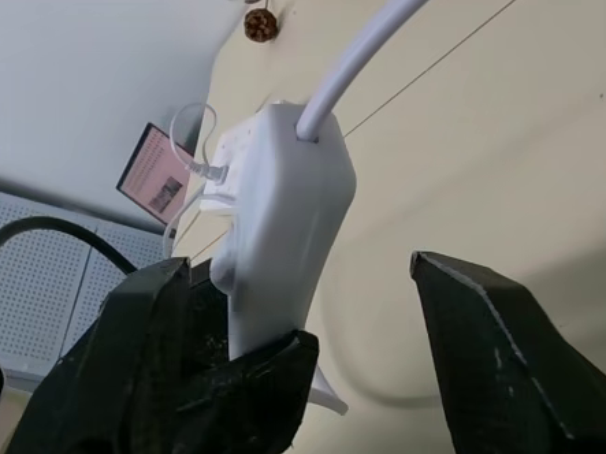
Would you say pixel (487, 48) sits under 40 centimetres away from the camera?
yep
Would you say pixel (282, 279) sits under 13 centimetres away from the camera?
yep
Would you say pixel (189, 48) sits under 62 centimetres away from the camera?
nope
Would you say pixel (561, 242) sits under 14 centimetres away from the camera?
nope
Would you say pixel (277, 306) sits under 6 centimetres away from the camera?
nope
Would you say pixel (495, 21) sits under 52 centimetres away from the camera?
yep
